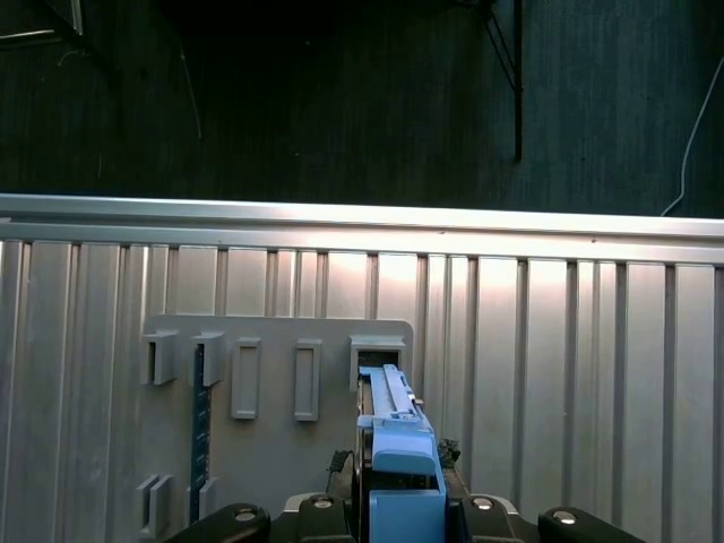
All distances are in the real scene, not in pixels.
Input: Now find how far the spot at x=466, y=141 is from the spot at x=303, y=462. Reply in plain English.
Output: Straight line: 1011 mm.
Input: is the spot at x=480, y=397 further away than 280 mm from cam
Return a boolean.
Output: true
Input: Estimate the distance from the camera to the spot at x=183, y=43. Reply in plain English.
Output: Somewhere near 1191 mm.
Input: Depth difference? the spot at x=482, y=58 vs. the spot at x=303, y=462. Reply in plain English.
Output: Estimated 837 mm.
Input: How far is the spot at x=208, y=236 located from the spot at x=183, y=43? Reply in plain English.
Output: Straight line: 1087 mm.
